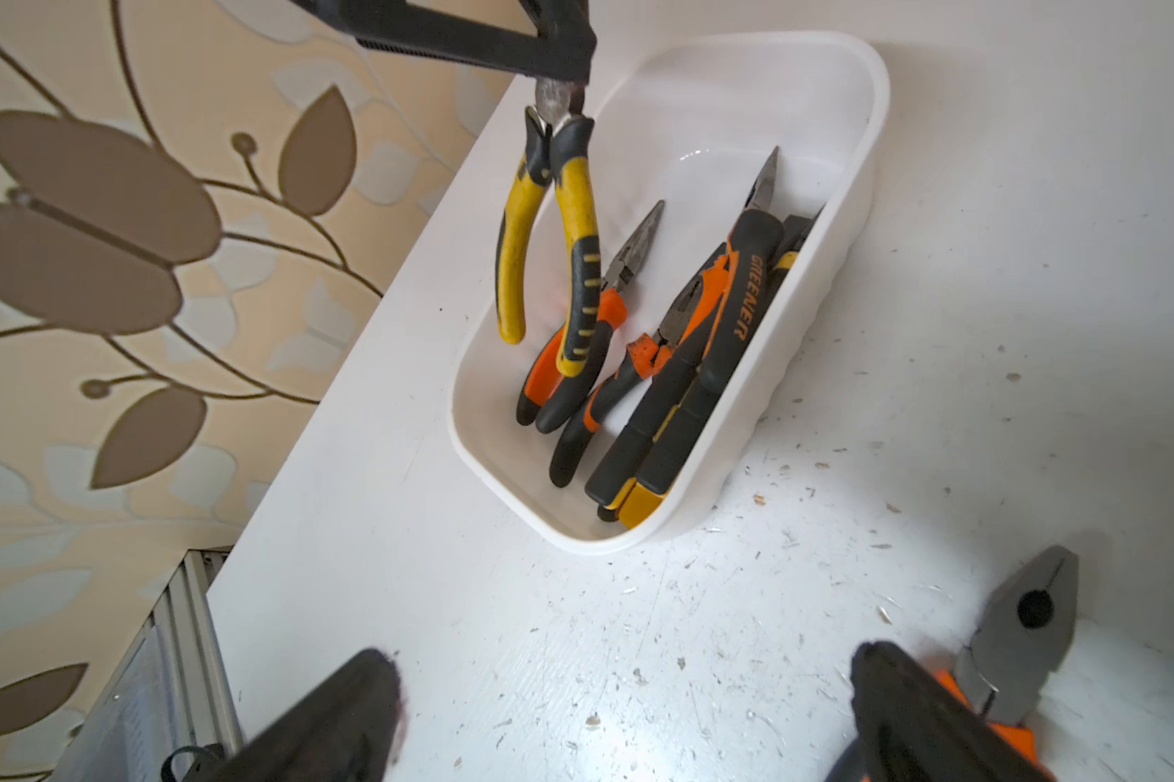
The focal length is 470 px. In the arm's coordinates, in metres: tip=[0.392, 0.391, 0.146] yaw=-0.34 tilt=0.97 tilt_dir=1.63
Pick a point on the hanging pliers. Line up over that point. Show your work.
Hanging pliers: at (578, 219)
Spot straight below the gripper: (768, 652)
Gap right in the picture ≈ -0.029 m
Gap up in the picture ≈ 0.141 m
Picture right, in the arm's axes = (cos(yaw), sin(yaw)) = (cos(-0.34), sin(-0.34)) = (0.943, -0.333)
Picture up, in the arm's axes = (-sin(yaw), cos(yaw)) = (0.333, 0.943)
Move = gap right × picture right + gap up × picture up = -0.029 × (0.943, -0.333) + 0.141 × (0.333, 0.943) = (0.020, 0.143) m
New position = tip + move = (0.392, 0.391) + (0.020, 0.143) = (0.412, 0.534) m
Distance to move = √(0.020² + 0.143²) = 0.144 m
Lined up to begin with (within 0.02 m)? 0.144 ≥ 0.02, so no
